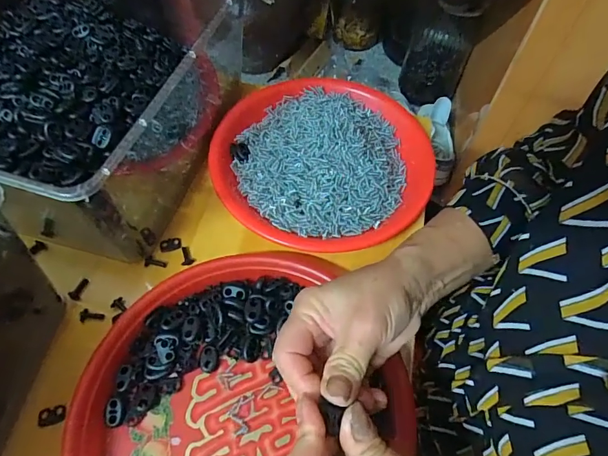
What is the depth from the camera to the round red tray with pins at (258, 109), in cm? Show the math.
Opposite edges: (208, 168), (436, 168)
Physical size parallel to the image plane ≈ 24.0 cm
Size in the image = 436 − 208 = 228 px
Focal length ≈ 410 px
Depth = focal length × physical size ÷ size in the image = 410 × 24.0 ÷ 228 = 43.2 cm
